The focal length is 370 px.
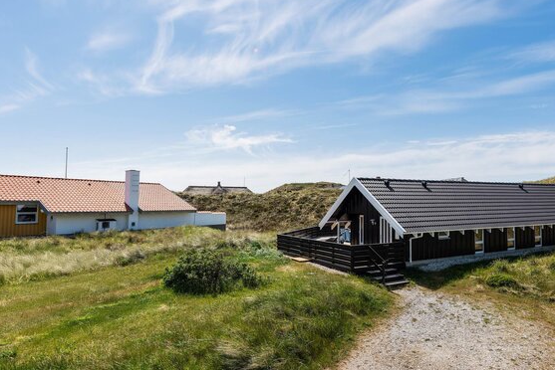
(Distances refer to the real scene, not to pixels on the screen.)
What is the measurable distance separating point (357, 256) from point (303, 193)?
37216mm

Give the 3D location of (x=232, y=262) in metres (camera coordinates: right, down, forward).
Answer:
(-1.88, 3.32, 16.07)

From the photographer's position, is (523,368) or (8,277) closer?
(523,368)

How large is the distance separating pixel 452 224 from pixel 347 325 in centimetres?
1131

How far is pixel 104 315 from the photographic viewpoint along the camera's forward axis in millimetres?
11847

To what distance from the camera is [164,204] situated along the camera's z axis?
131ft

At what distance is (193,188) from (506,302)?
6938 cm

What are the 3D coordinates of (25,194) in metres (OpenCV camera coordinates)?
(-20.89, 0.79, 32.59)

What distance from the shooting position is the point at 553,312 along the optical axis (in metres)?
12.2

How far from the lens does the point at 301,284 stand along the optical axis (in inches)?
542

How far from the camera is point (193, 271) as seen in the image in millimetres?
14796

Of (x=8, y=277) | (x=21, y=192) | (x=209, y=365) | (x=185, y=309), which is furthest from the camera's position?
(x=21, y=192)

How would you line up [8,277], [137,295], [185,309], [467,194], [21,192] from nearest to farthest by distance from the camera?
[185,309] → [137,295] → [8,277] → [467,194] → [21,192]

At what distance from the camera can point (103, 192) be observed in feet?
125

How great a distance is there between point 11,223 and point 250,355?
102 feet

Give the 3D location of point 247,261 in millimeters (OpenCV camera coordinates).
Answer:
(-1550, 4103, 20064)

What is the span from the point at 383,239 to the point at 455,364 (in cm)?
1109

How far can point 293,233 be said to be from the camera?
2749 cm

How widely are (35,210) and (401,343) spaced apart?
3299 centimetres

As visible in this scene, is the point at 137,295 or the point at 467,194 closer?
the point at 137,295

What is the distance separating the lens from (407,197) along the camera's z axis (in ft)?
67.7

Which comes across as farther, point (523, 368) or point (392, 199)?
point (392, 199)

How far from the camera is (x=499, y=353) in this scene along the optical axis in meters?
9.13
